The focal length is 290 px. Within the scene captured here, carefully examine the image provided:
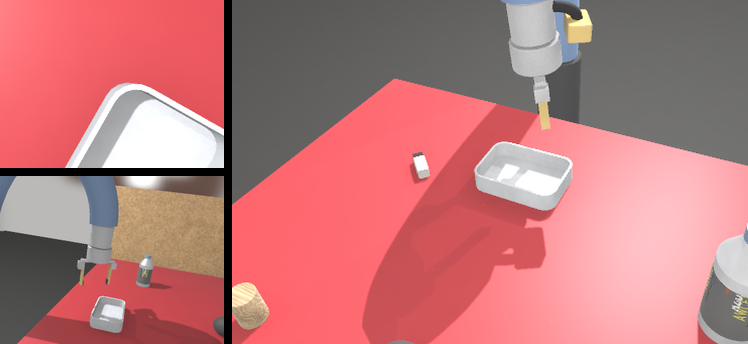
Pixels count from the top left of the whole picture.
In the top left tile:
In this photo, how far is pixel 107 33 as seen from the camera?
210mm

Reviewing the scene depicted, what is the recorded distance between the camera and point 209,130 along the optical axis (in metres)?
0.218

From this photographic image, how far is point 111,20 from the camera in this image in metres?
0.210

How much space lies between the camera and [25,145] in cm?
20.7

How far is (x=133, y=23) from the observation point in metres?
0.212
